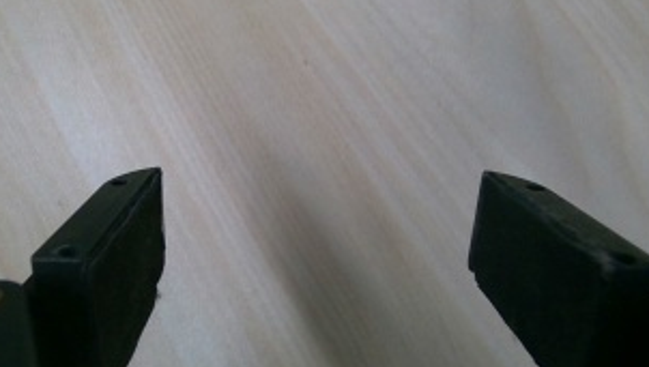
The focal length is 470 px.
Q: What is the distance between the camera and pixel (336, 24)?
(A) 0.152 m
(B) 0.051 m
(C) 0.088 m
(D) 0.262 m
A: A
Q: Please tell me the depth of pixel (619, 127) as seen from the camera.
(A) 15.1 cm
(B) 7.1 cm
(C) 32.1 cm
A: A
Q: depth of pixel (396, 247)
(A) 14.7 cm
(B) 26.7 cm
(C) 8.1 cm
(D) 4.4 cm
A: A
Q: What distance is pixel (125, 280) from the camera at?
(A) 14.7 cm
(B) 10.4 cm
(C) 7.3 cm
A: C
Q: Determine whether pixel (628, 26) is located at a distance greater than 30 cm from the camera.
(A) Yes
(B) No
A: B
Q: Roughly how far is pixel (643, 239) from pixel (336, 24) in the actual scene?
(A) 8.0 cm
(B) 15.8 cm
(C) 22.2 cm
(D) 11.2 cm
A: D
